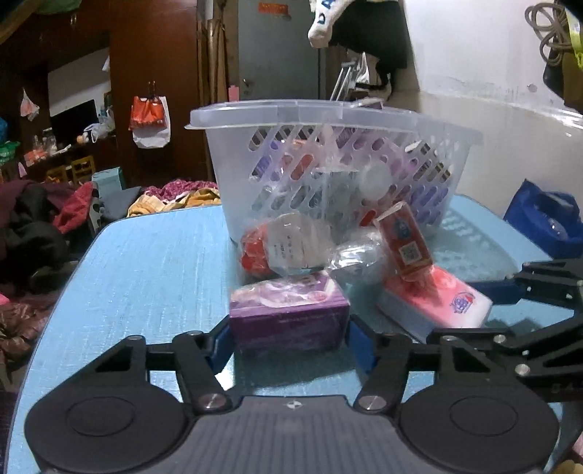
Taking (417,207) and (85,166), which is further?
(85,166)

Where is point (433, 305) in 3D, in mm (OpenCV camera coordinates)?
(91, 29, 155)

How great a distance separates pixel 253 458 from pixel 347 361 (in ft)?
0.402

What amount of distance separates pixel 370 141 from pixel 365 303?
5.13 inches

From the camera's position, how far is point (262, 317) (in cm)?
13.0

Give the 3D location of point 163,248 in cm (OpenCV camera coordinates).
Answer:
(-13.1, -1.1, 25.7)

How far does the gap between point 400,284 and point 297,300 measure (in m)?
0.078

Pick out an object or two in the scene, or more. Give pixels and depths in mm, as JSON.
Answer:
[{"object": "purple box", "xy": [287, 313], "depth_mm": 132}, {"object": "translucent white basket", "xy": [328, 120], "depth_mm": 178}, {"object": "shiny wrapped ball", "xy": [359, 259], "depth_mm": 171}, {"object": "blue table", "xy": [145, 263], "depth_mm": 235}, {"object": "white label", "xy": [280, 248], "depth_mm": 175}, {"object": "red box", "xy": [406, 244], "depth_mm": 159}]

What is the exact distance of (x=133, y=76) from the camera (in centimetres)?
156.8

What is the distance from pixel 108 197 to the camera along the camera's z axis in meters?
1.115

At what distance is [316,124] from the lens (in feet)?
0.589

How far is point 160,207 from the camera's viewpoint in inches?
38.63

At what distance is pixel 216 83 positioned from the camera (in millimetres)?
2037

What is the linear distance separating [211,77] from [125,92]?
2.582 ft

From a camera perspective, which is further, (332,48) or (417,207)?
(332,48)

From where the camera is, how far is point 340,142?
20.0cm

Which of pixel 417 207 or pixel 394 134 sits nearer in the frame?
pixel 394 134

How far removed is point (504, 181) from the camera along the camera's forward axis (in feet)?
2.123
